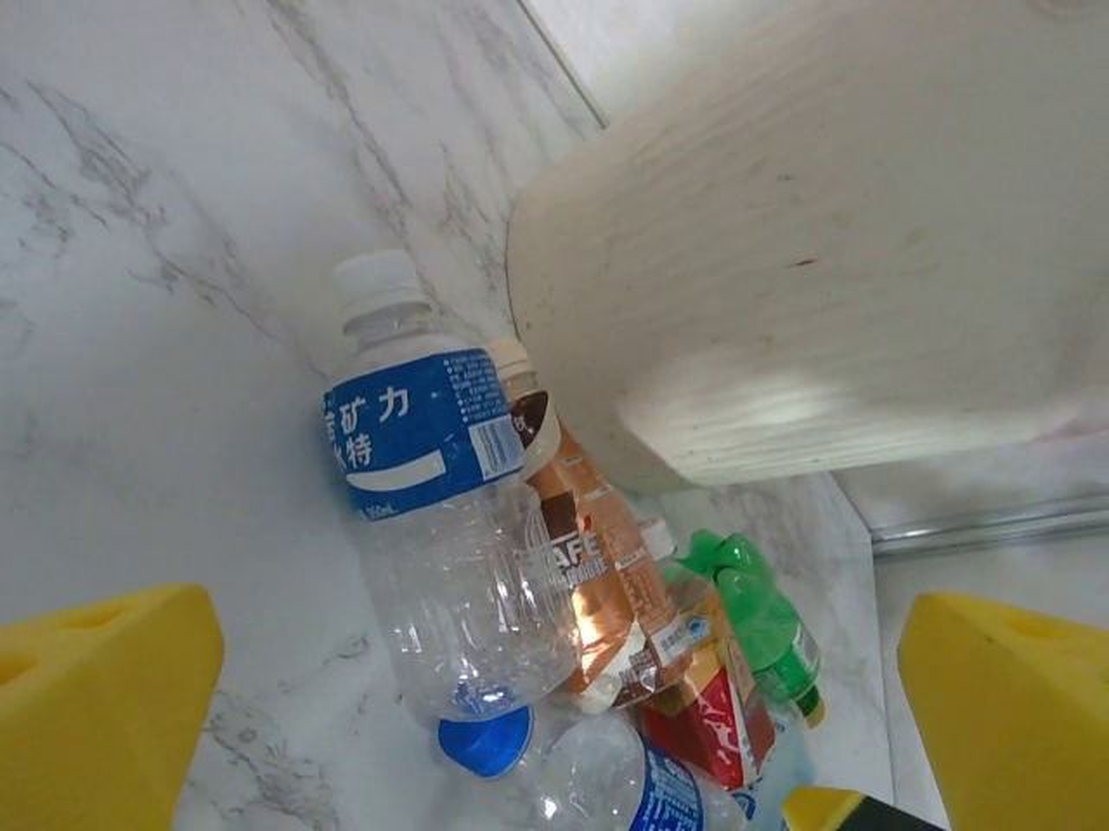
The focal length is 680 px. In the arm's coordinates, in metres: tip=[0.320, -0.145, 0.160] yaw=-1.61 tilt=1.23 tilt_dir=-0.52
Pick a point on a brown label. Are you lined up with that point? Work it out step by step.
Brown label: pixel (581, 563)
Spot straight below the gripper: (105, 674)
Error right in the image ≈ 0.147 m
Error up in the image ≈ 0.055 m
Image right, in the arm's axes = (cos(yaw), sin(yaw)) = (cos(-1.61), sin(-1.61)) = (-0.039, -0.999)
Image up, in the arm's axes = (-sin(yaw), cos(yaw)) = (0.999, -0.039)
Move = error right * image right + error up * image up = 0.147 * (-0.039, -0.999) + 0.055 * (0.999, -0.039) = (0.049, -0.149) m
New position = tip + move = (0.320, -0.145) + (0.049, -0.149) = (0.369, -0.294) m
Length of the move = sqrt(0.049^2 + (-0.149)^2) = 0.157 m
Lined up (within 0.02 m)? 0.157 >= 0.02, so no
